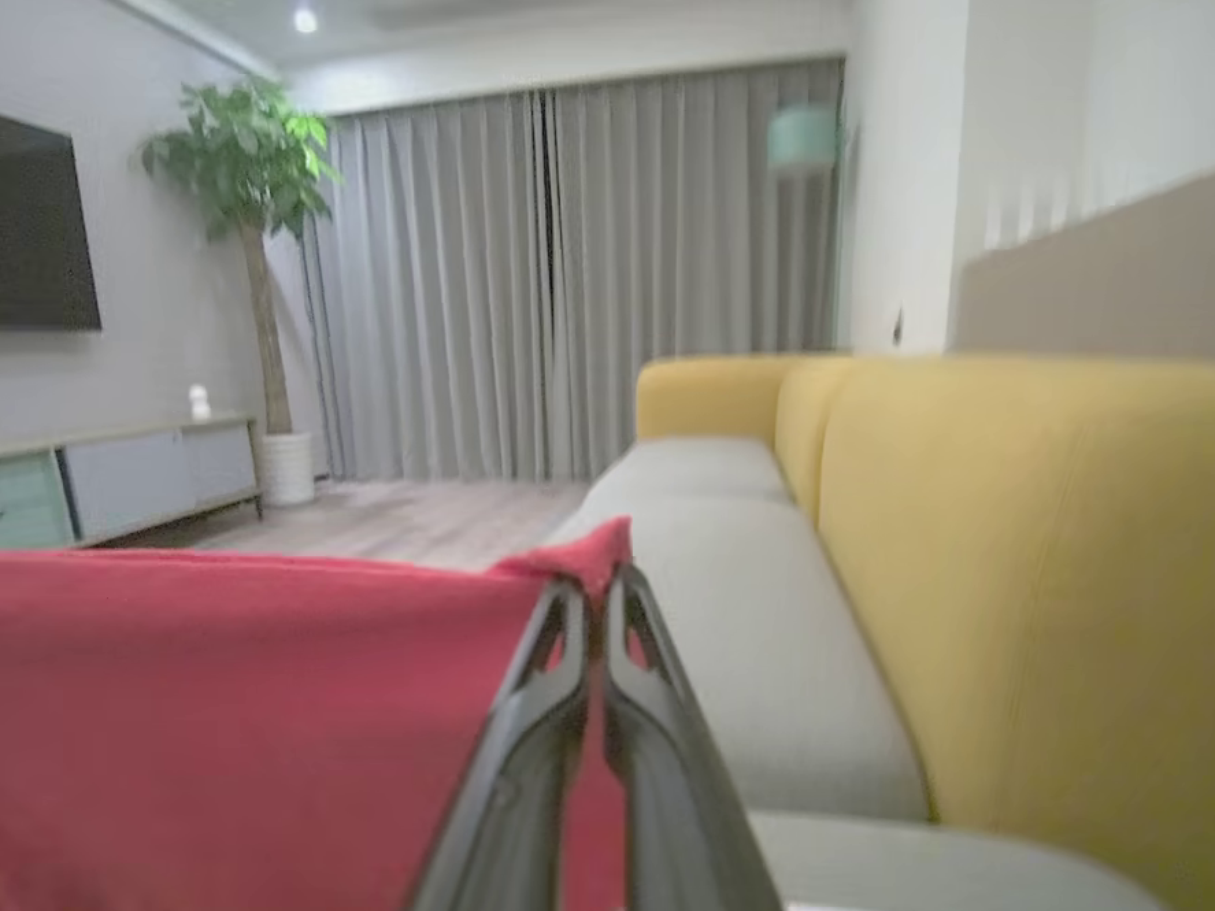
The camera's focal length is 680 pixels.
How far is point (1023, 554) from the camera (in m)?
0.512
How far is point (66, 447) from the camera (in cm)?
215.5
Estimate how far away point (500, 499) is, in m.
3.415
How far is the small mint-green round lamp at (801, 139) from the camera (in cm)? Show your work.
Physical size ≈ 28.2 cm
Opposite edges: (769, 139), (838, 139)
Size in pixels = 838 − 769 = 69 px
Distance from the camera = focal length × physical size / size in pixels = 680 × 28.2 / 69 = 277.9 cm
